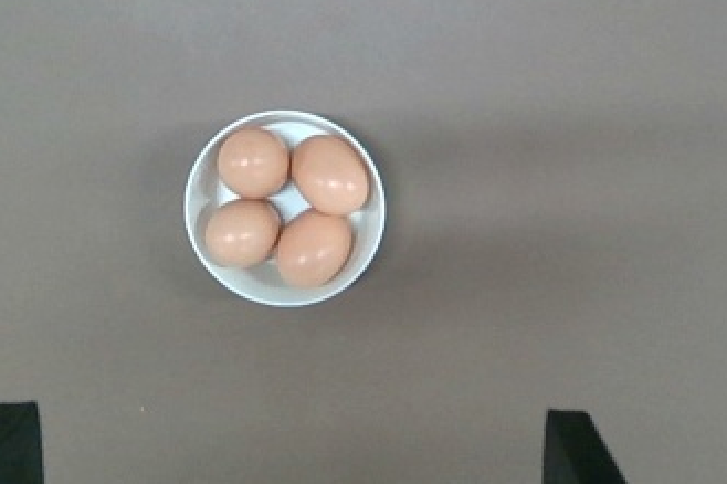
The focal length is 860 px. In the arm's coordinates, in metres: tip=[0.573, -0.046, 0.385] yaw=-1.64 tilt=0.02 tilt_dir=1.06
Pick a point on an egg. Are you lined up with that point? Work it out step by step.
Egg: at (330, 173)
Going straight down, the gripper lands at: (345, 156)
Error right in the image ≈ -0.009 m
Error up in the image ≈ -0.010 m
Image right, in the arm's axes = (cos(yaw), sin(yaw)) = (cos(-1.64), sin(-1.64)) = (-0.069, -0.998)
Image up, in the arm's axes = (-sin(yaw), cos(yaw)) = (0.998, -0.069)
Move = error right × image right + error up × image up = -0.009 × (-0.069, -0.998) + (-0.010) × (0.998, -0.069) = (-0.009, 0.010) m
New position = tip + move = (0.573, -0.046) + (-0.009, 0.010) = (0.564, -0.036) m
Distance to move = √((-0.009)² + 0.010²) = 0.013 m
Lined up (within 0.02 m)? 0.013 < 0.02, so yes
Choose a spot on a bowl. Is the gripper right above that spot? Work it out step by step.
Bowl: at (259, 283)
Going straight down, the gripper lands at: (345, 156)
Error right in the image ≈ -0.055 m
Error up in the image ≈ -0.079 m
Image right, in the arm's axes = (cos(yaw), sin(yaw)) = (cos(-1.64), sin(-1.64)) = (-0.069, -0.998)
Image up, in the arm's axes = (-sin(yaw), cos(yaw)) = (0.998, -0.069)
Move = error right × image right + error up × image up = -0.055 × (-0.069, -0.998) + (-0.079) × (0.998, -0.069) = (-0.075, 0.060) m
New position = tip + move = (0.573, -0.046) + (-0.075, 0.060) = (0.498, 0.014) m
Distance to move = √((-0.075)² + 0.060²) = 0.096 m
Lined up (within 0.02 m)? 0.096 ≥ 0.02, so no
